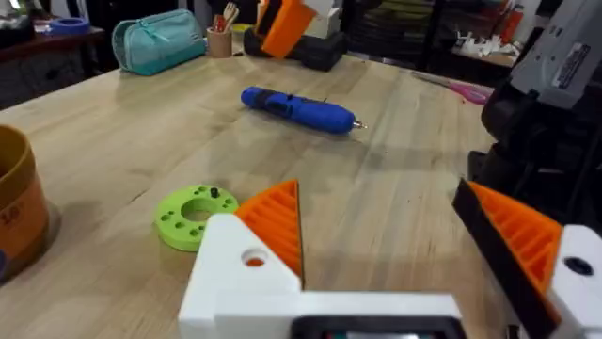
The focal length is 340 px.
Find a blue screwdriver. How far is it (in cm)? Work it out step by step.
Pixel: (296, 105)
Edge pixels: (240, 95), (361, 126)
Size in the image = sqrt((361 - 240)^2 + (126 - 95)^2) = 125 px
True size ≈ 22.2 cm
Distance = focal length * true size / size in the image = 340 * 22.2 / 125 = 60.4 cm
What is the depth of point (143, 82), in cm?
67.1
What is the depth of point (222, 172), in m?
0.460
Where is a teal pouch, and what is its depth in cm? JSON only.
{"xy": [155, 42], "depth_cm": 69.2}
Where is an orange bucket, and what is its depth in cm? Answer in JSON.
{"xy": [14, 212], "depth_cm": 27.2}
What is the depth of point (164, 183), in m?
0.429
